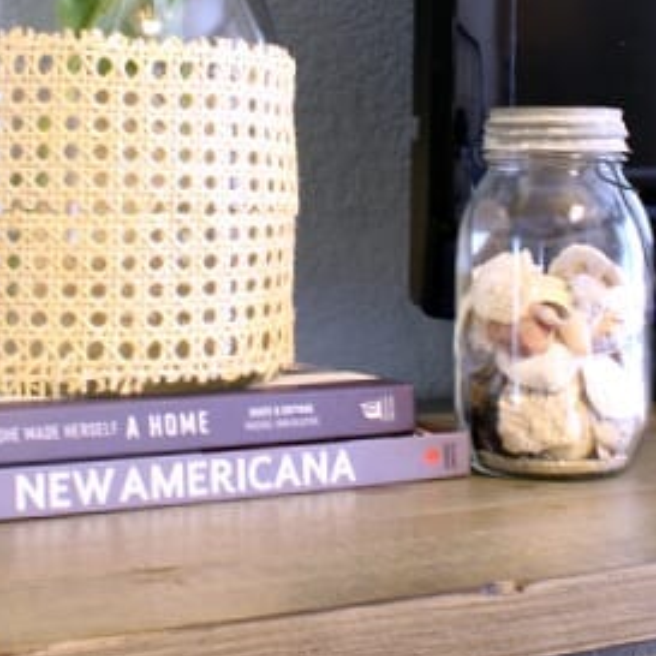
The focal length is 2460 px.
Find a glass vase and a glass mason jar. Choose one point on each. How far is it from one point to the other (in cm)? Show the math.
Glass vase: pixel (104, 154), depth ≈ 111.6 cm
Glass mason jar: pixel (553, 296), depth ≈ 114.7 cm
Gap across the image ≈ 21.7 cm
Depth gap = 114.7 − 111.6 = 3.1 cm
Total distance = √(gap across the image² + depth gap²) = √(21.7² + 3.1²) = 21.9 cm
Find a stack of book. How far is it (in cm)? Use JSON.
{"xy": [109, 445], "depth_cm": 107.1}
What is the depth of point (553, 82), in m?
1.318
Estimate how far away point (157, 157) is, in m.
1.123
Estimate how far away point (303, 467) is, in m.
1.104
